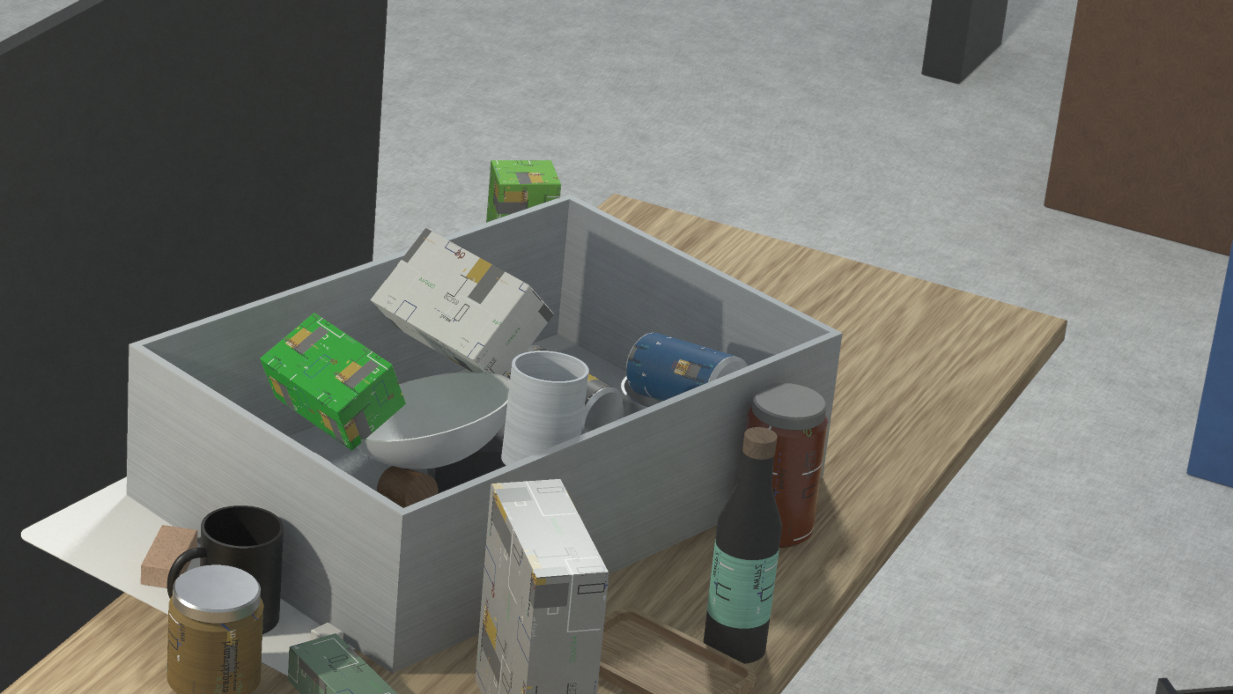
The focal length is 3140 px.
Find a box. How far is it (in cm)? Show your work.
Position in the image: (333, 380)
Edge pixels: (279, 342), (387, 419)
Size in pixels = sqrt((387 - 279)^2 + (419 - 342)^2) = 133 px
Physical size: about 13.2 cm
Depth = focal length * physical size / size in pixels = 3140 * 13.2 / 133 = 311.6 cm
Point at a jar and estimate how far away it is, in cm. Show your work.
Position in the image: (215, 631)
Edge pixels: (168, 628), (262, 631)
Size in pixels = sqrt((262 - 168)^2 + (631 - 628)^2) = 94 px
Physical size: about 8.3 cm
Depth = focal length * physical size / size in pixels = 3140 * 8.3 / 94 = 277.3 cm
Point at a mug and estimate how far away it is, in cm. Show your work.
Position in the image: (543, 402)
Edge pixels: (508, 406), (583, 414)
Size in pixels = sqrt((583 - 508)^2 + (414 - 406)^2) = 75 px
Physical size: about 7.2 cm
Depth = focal length * physical size / size in pixels = 3140 * 7.2 / 75 = 301.4 cm
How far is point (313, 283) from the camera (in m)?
3.200
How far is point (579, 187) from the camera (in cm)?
573.0
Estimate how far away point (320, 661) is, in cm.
283.1
